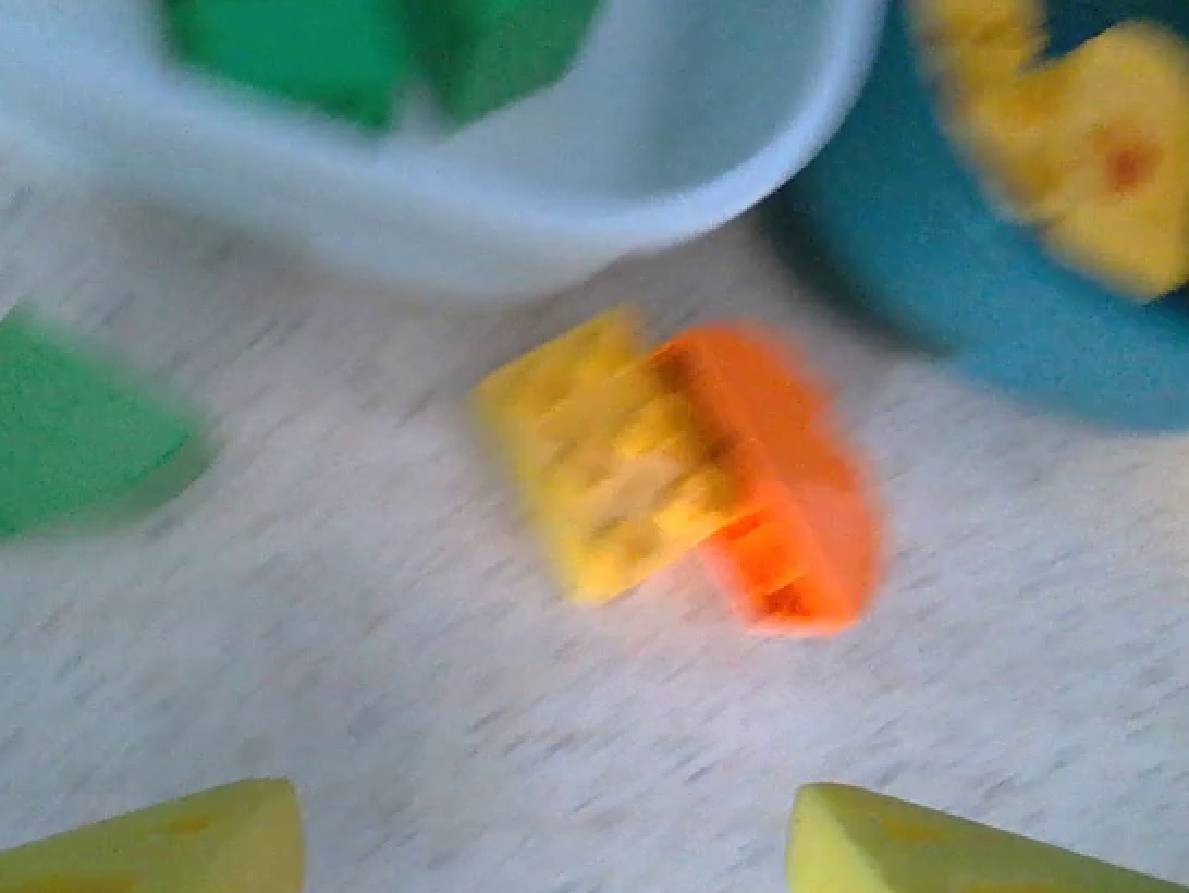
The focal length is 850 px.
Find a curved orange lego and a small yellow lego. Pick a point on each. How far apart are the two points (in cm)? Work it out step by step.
Curved orange lego: pixel (800, 565), depth: about 15.7 cm
Small yellow lego: pixel (621, 482), depth: about 16.0 cm
Offset across the image: about 3.6 cm
Depth offset = 16.0 - 15.7 = 0.3 cm
Total distance = sqrt(offset across the image^2 + depth offset^2) = sqrt(3.6^2 + 0.3^2) = 3.6 cm
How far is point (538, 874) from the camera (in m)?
0.170
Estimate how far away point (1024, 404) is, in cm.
21.2
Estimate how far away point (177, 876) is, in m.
0.068
